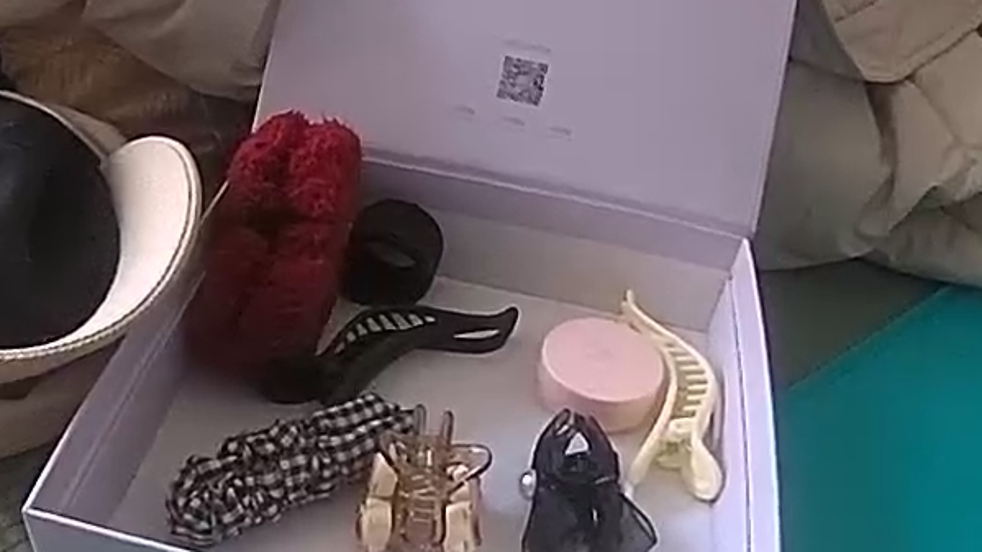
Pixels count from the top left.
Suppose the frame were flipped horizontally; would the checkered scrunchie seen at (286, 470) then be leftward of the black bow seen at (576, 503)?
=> no
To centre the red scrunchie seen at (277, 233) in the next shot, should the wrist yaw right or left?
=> left
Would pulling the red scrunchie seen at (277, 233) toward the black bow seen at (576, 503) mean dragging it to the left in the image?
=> no
